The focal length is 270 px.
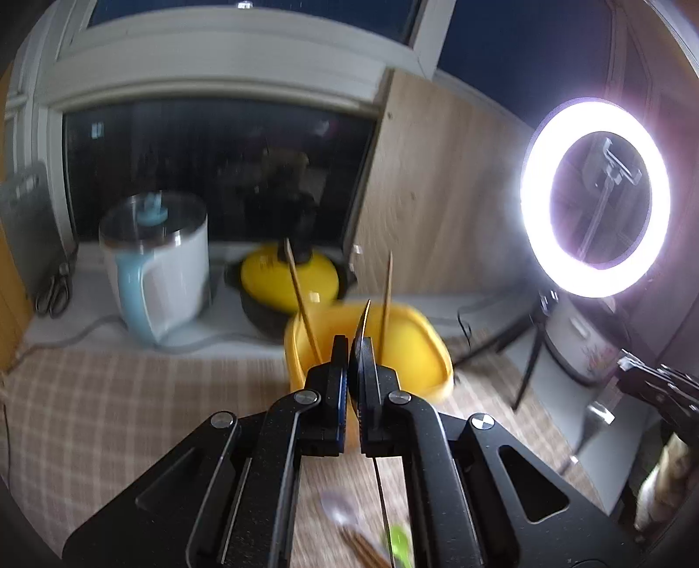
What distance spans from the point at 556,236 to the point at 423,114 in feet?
0.92

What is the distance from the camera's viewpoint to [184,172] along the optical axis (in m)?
0.40

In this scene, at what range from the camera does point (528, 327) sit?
34.8cm

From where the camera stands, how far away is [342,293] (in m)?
0.40

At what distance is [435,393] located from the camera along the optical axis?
0.659 feet

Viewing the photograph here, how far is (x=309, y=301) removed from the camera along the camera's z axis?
34.7 cm

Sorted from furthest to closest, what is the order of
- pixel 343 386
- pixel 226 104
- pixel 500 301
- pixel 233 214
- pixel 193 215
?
1. pixel 500 301
2. pixel 233 214
3. pixel 226 104
4. pixel 193 215
5. pixel 343 386

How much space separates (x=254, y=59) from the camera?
0.27m

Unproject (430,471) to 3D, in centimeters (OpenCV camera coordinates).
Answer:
(1.9, 4.6, 4.9)

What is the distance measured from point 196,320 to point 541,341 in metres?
0.53

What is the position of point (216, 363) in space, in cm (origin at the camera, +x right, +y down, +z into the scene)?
(-18.0, 11.6, 31.5)

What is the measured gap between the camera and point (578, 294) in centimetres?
27.7

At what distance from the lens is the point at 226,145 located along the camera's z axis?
39.6cm

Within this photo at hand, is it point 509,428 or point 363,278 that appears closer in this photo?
point 509,428

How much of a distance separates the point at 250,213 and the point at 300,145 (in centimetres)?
16.4

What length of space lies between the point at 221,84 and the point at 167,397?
0.44 m

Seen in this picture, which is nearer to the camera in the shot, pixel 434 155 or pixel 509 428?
pixel 509 428
